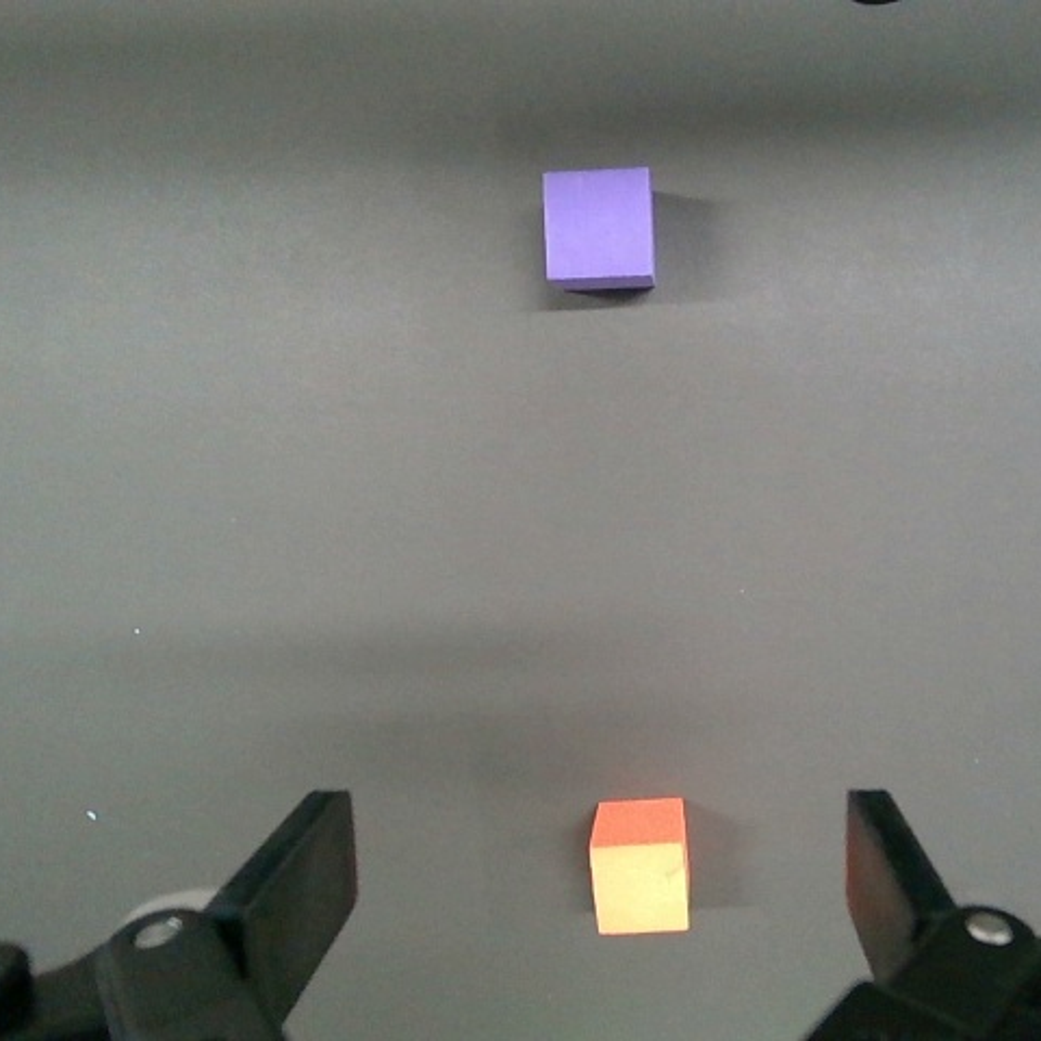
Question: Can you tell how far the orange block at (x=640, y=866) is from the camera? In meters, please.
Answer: 0.549 meters

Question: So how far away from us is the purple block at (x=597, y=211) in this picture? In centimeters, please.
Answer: 48.2 centimeters

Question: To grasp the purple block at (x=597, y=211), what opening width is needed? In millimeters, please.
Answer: 62 millimeters

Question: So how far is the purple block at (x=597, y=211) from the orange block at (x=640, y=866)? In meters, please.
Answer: 0.411 meters

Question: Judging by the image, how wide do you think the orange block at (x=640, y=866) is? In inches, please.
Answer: 2.5 inches

